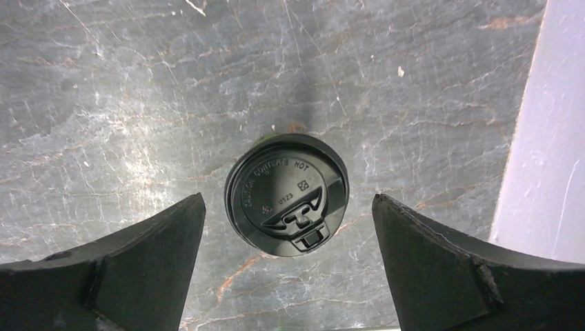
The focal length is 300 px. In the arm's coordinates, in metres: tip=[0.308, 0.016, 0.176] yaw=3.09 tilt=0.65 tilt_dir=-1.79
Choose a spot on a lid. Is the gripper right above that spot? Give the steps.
Lid: at (287, 185)
Spot straight below the gripper: (278, 173)
Error right in the image ≈ 0.005 m
Error up in the image ≈ -0.009 m
Image right, in the arm's axes = (cos(yaw), sin(yaw)) = (cos(3.09), sin(3.09)) = (-0.999, 0.052)
Image up, in the arm's axes = (-sin(yaw), cos(yaw)) = (-0.052, -0.999)
Move = error right × image right + error up × image up = 0.005 × (-0.999, 0.052) + (-0.009) × (-0.052, -0.999) = (-0.005, 0.009) m
Target = tip + move = (0.308, 0.016) + (-0.005, 0.009) = (0.303, 0.025) m
Length of the move = √((-0.005)² + 0.009²) = 0.010 m
Lined up (within 0.02 m)? 0.010 < 0.02, so yes
